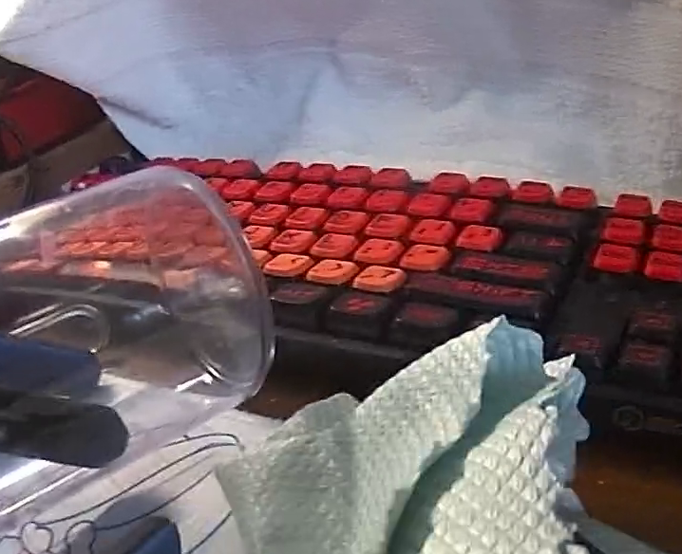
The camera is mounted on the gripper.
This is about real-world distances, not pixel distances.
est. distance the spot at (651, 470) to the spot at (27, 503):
178 millimetres
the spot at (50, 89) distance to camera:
390 millimetres
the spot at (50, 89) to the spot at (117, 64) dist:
47 millimetres
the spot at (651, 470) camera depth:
180 millimetres
